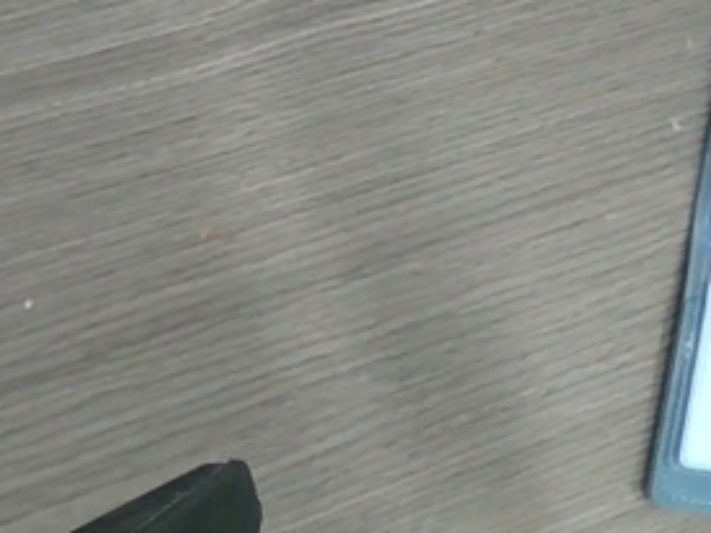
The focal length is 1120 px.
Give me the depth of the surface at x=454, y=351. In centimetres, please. It's 29.9 cm away.
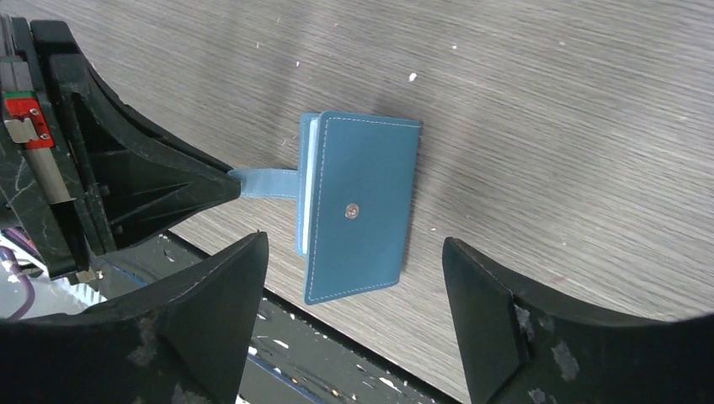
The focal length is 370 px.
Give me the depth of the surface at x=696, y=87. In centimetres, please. It's 17.7 cm away.
